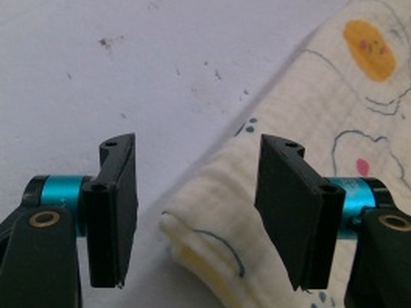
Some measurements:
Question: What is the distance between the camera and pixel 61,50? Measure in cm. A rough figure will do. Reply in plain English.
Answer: 15 cm, roughly.

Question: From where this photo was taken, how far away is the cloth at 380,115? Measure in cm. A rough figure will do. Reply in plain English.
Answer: It's 18 cm away.

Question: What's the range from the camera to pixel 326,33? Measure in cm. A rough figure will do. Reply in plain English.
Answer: Its depth is about 18 cm.

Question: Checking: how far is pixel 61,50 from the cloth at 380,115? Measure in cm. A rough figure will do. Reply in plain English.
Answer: It comes to 16 cm.

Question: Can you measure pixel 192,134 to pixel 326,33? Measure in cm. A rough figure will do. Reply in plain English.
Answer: They're about 9 cm apart.

